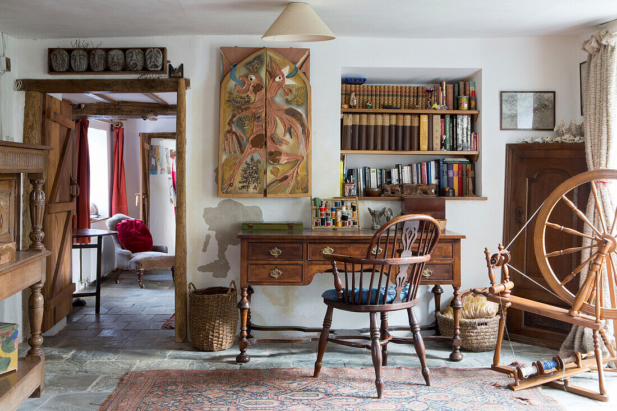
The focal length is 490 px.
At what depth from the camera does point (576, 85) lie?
4070 mm

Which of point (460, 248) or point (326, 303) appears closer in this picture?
point (326, 303)

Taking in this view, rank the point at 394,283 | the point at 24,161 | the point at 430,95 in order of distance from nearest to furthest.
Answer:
the point at 24,161 < the point at 394,283 < the point at 430,95

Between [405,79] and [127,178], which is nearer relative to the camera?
[405,79]

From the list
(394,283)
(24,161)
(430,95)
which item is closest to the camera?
(24,161)

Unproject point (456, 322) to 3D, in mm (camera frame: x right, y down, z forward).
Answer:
(1108, 875, 3695)

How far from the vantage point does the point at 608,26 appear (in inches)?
144

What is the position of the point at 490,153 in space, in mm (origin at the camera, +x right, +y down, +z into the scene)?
(1529, -438, 4156)

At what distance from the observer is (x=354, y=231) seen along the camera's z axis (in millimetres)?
3844

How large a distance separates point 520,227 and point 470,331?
1.03m

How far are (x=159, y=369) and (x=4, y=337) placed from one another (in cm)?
105

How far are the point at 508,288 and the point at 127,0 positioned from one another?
3.05 metres

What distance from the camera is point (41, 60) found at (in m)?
4.03

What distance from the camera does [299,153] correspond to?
13.3ft

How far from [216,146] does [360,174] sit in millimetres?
1262

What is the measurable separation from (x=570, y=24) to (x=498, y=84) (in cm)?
66

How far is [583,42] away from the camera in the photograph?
399cm

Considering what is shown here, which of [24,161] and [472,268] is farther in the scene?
[472,268]

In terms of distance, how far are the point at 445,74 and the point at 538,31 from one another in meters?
0.77

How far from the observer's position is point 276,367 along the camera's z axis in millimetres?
3465

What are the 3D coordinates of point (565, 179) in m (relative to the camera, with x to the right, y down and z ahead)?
(2.04, -0.21, 3.93)

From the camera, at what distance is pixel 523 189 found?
4.10 meters

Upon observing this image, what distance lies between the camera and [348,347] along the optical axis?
154 inches
